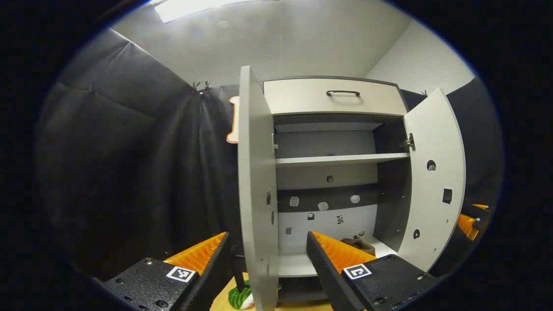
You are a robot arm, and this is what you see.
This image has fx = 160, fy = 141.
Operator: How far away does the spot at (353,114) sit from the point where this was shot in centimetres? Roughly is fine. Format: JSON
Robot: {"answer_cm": 46}
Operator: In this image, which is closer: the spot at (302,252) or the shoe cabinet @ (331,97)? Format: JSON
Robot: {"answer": "shoe cabinet @ (331,97)"}
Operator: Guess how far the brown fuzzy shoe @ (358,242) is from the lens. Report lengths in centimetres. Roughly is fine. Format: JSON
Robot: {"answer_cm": 48}
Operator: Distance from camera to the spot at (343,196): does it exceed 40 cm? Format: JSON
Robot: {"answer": true}
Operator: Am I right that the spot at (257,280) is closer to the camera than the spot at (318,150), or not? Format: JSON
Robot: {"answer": true}
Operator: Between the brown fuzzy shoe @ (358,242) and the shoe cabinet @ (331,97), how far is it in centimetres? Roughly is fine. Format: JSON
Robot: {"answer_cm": 63}
